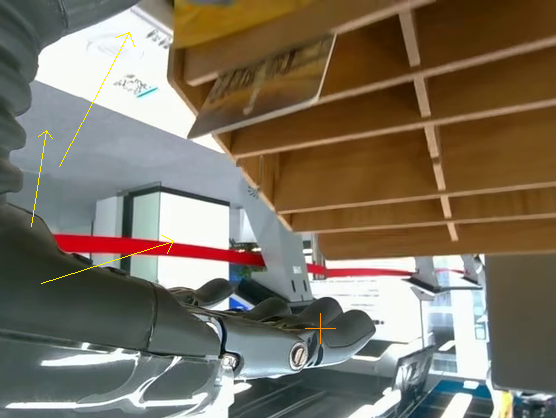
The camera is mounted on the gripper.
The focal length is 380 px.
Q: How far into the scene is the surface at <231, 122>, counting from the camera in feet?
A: 0.4 feet.
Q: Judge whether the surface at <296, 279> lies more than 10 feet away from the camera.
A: No.
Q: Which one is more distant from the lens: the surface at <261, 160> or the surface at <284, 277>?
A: The surface at <284, 277>.
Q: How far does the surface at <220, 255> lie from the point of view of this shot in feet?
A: 4.5 feet.
